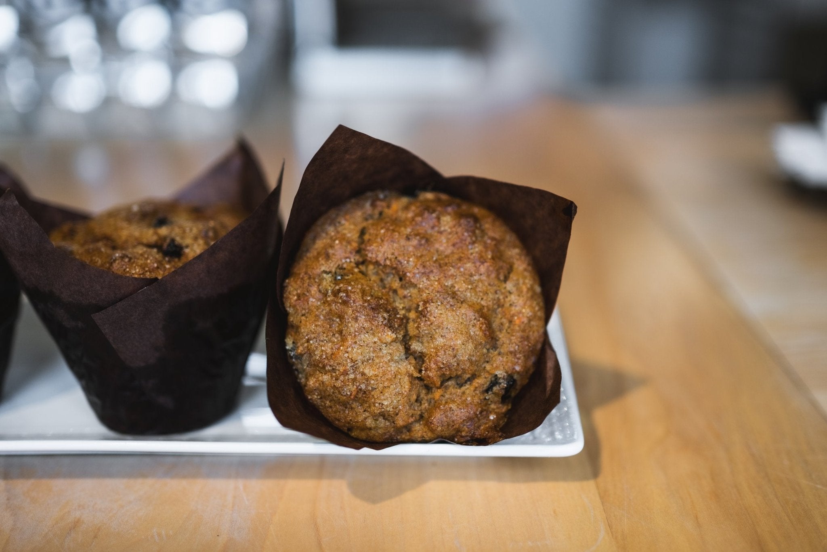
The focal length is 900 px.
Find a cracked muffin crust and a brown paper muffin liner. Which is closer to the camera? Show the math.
Cracked muffin crust: pixel (412, 319), depth ~ 25.6 cm
Brown paper muffin liner: pixel (411, 175), depth ~ 28.4 cm
Compare the depths: 25.6 < 28.4
Closer to the camera: cracked muffin crust
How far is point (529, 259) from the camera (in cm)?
27.4
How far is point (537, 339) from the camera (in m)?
0.264
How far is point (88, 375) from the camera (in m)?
0.265
